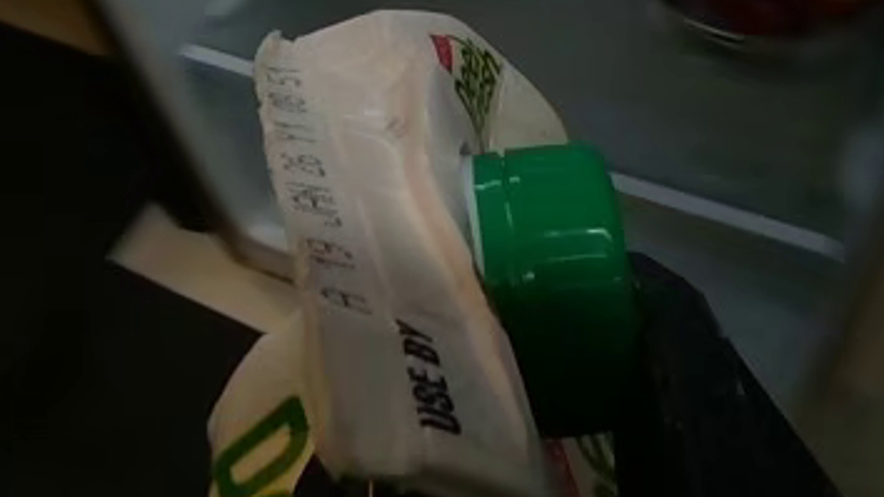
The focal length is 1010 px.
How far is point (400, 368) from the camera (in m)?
0.070
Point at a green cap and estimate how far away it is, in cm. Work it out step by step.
Pixel: (553, 280)
Endpoints: (532, 146), (585, 434)
Span in the image = √((585 − 532)² + (434 − 146)²) = 293 px
True span ≈ 2.5 cm
Distance from the camera = focal length × true span ÷ span in the image = 1010 × 2.5 ÷ 293 = 8.6 cm
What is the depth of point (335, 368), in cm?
6.9
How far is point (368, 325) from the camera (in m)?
0.072
